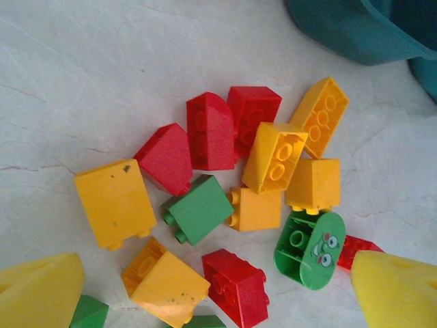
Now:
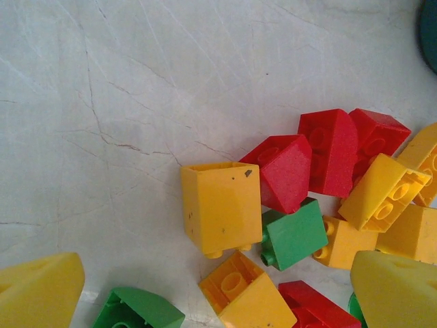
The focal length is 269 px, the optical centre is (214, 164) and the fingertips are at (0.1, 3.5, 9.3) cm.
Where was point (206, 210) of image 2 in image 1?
[92, 210]
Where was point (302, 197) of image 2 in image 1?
[189, 177]
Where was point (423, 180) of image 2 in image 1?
[302, 137]
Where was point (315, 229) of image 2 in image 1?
[217, 201]
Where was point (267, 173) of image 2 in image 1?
[147, 164]
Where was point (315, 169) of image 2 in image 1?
[203, 149]
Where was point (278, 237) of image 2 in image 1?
[182, 217]
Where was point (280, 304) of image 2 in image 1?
[189, 274]
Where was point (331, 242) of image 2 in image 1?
[238, 210]
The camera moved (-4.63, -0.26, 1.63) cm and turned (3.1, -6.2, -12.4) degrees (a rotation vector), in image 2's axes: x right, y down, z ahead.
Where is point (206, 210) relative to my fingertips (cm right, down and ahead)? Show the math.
In image 1: (92, 210)
Lens distortion: small
Without the rotation = (92, 210) rotated by (-3.1, 6.2, 12.4) degrees = (116, 199)
Parallax in x = 116 − 206 = -90 px
Pixels from centre = 116 − 214 = -98 px
Depth = (focal length × move right − pixels from centre × move ahead) ÷ parallax = (269 × (-4.63) − (-98) × 1.63) ÷ (-90) = (-1245.47 − (-159.74)) ÷ (-90) = -1085.73 ÷ (-90) = 12.1 cm
Right of the camera = (x − centre x) × depth ÷ focal length = (206 − 214) × 12.1 ÷ 269 = -0.4 cm
Down from the camera = (y − centre y) × depth ÷ focal length = (210 − 164) × 12.1 ÷ 269 = 2.1 cm
From the fingertips = (right, down, depth) − fingertips = (-0.4, 2.1, 12.1) − (0.1, 3.5, 9.3) = (-0.5, -1.4, 2.8) cm
Would closing now pinch that exact spot? no
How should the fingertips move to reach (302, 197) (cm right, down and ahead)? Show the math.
In image 1: (189, 177)
Lens distortion: small
Without the rotation = (189, 177) rotated by (-3.1, 6.2, 12.4) degrees = (214, 189)
Parallax in x = 214 − 302 = -88 px
Pixels from centre = 214 − 214 = 0 px
Depth = (focal length × move right − pixels from centre × move ahead) ÷ parallax = (269 × (-4.63) − 0 × 1.63) ÷ (-88) = (-1245.47 − 0) ÷ (-88) = -1245.47 ÷ (-88) = 14.2 cm
Right of the camera = (x − centre x) × depth ÷ focal length = (302 − 214) × 14.2 ÷ 269 = 4.6 cm
Down from the camera = (y − centre y) × depth ÷ focal length = (197 − 164) × 14.2 ÷ 269 = 1.7 cm
From the fingertips = (right, down, depth) − fingertips = (4.6, 1.7, 14.2) − (0.1, 3.5, 9.3) = (4.5, -1.8, 4.9) cm
Would closing now pinch that exact spot? no
